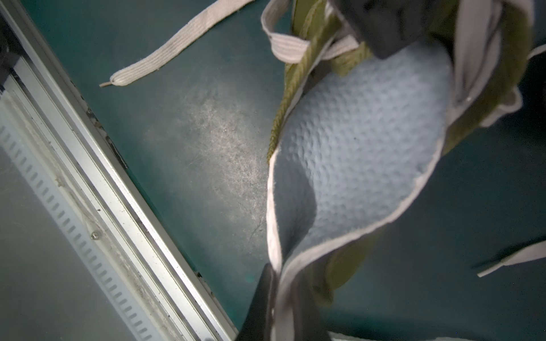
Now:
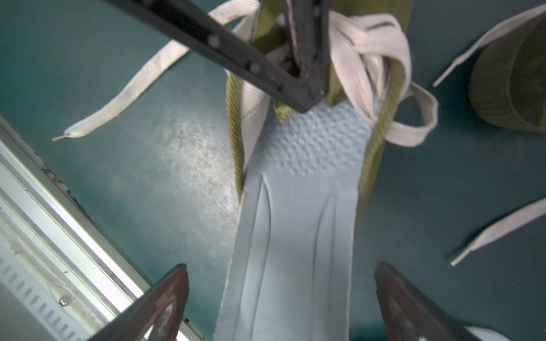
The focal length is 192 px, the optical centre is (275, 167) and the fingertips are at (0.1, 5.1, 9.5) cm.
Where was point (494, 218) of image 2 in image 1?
[542, 236]
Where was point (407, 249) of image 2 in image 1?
[431, 252]
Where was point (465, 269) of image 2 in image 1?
[491, 283]
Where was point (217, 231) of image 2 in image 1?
[238, 197]
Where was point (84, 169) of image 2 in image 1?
[123, 118]
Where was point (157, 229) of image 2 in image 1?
[182, 185]
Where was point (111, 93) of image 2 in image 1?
[155, 45]
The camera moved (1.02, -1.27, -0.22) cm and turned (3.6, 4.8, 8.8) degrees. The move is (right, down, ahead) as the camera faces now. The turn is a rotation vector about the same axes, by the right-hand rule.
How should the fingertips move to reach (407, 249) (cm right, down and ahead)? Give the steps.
In image 1: (431, 252)
Lens distortion: small, but non-square pixels can throw off triangulation
Depth by eye ≈ 18.2 cm
Right of the camera ≈ 12.6 cm
Down from the camera ≈ 7.3 cm
From the fingertips = (right, down, depth) − fingertips = (12.6, 7.3, 18.2) − (0.1, 5.1, 9.5) = (12.5, 2.2, 8.7) cm
Would the fingertips close on that exact spot? no
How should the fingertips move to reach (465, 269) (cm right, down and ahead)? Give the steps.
In image 1: (491, 283)
Lens distortion: small
Corrected for the turn = (491, 283) rotated by (-3.6, -4.8, -8.8) degrees = (478, 257)
Parallax in x = 478 − 465 = 13 px
Pixels from centre = 478 − 275 = 203 px
Depth = (focal length × move right − pixels from centre × move ahead) ÷ parallax = (192 × 1.02 − 203 × (-0.22)) ÷ 13 = (195.84 − (-44.66)) ÷ 13 = 240.5 ÷ 13 = 18.5 cm
Right of the camera ≈ 18.3 cm
Down from the camera ≈ 9.2 cm
From the fingertips = (right, down, depth) − fingertips = (18.3, 9.2, 18.5) − (0.1, 5.1, 9.5) = (18.2, 4.1, 9.0) cm
Would the fingertips close on that exact spot? no
